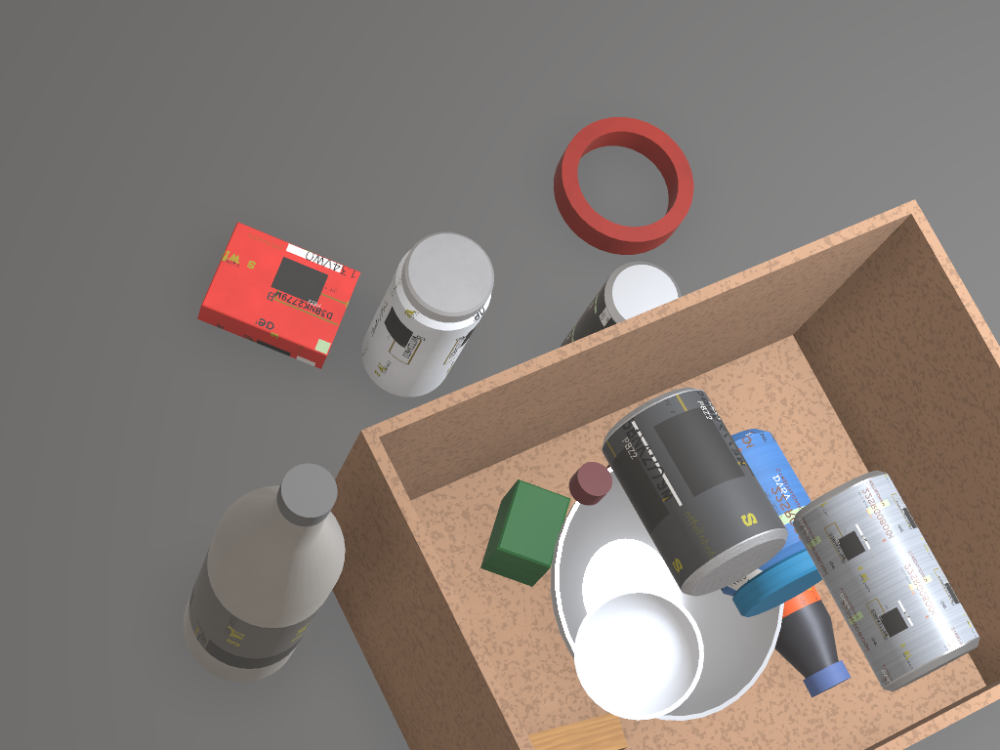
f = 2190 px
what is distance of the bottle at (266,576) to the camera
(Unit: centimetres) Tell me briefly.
Around 122 cm.

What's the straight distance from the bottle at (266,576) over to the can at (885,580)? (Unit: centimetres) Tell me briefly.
Somewhere around 37 cm.

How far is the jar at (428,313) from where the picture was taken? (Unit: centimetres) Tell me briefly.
About 138 cm.

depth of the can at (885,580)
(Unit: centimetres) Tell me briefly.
Around 131 cm.

